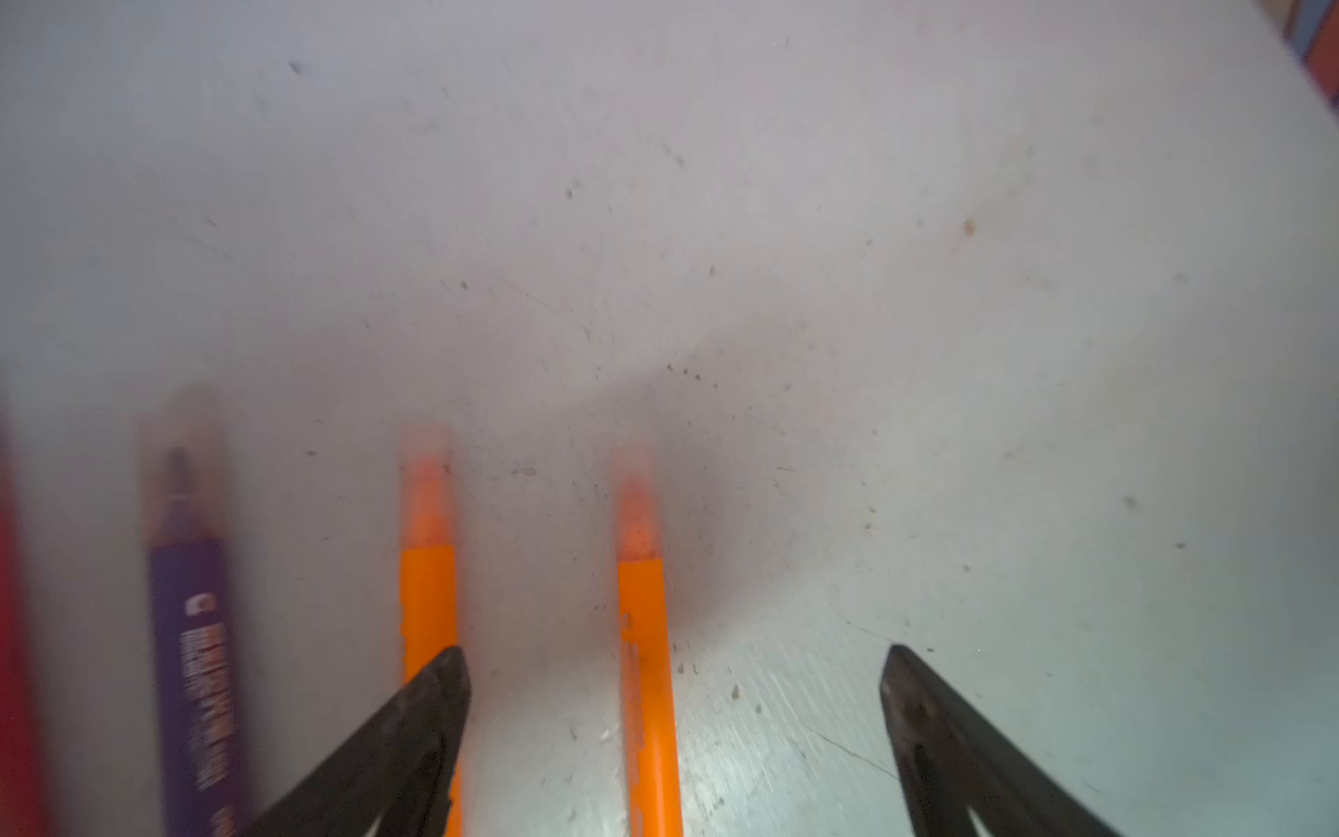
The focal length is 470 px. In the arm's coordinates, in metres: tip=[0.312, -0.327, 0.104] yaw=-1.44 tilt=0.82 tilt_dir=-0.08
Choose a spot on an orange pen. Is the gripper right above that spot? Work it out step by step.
Orange pen: at (648, 651)
Where the gripper would land: (632, 641)
Error right in the picture ≈ 0.005 m
Error up in the picture ≈ -0.003 m
Picture right, in the arm's axes = (cos(yaw), sin(yaw)) = (cos(-1.44), sin(-1.44)) = (0.130, -0.991)
Picture up, in the arm's axes = (-sin(yaw), cos(yaw)) = (0.991, 0.130)
Move = error right × picture right + error up × picture up = 0.005 × (0.130, -0.991) + (-0.003) × (0.991, 0.130) = (-0.002, -0.005) m
Goal = tip + move = (0.312, -0.327) + (-0.002, -0.005) = (0.310, -0.332) m
Length of the move = √((-0.002)² + (-0.005)²) = 0.005 m
Lined up (within 0.02 m)? 0.005 < 0.02, so yes
